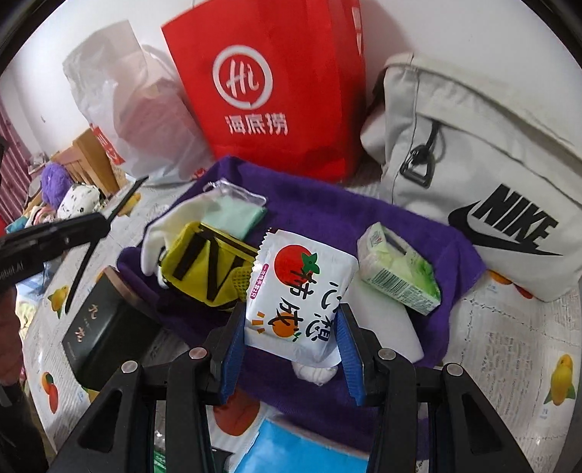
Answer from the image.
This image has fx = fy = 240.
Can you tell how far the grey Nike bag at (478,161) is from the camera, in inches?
Around 5.7 in.

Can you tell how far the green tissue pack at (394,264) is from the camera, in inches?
Around 5.9 in.

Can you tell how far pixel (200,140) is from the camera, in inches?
Around 14.1 in.

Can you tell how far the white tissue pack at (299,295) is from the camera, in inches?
Around 4.3 in.

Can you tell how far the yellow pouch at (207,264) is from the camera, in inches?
Around 8.7 in.

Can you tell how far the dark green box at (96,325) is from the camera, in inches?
Around 6.1 in.

